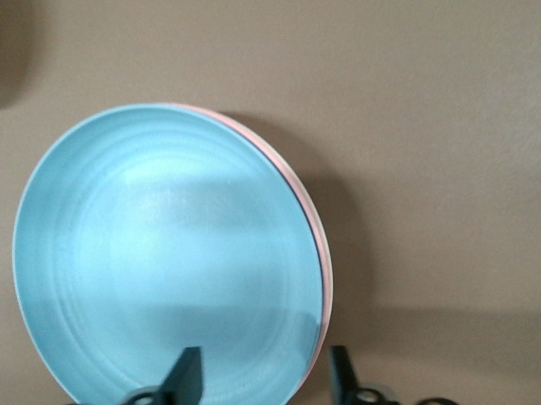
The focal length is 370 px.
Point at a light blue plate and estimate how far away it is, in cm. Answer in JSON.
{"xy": [165, 240], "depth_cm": 22.0}
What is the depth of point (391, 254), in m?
0.206
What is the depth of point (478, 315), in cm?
19.6
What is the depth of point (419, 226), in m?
0.198
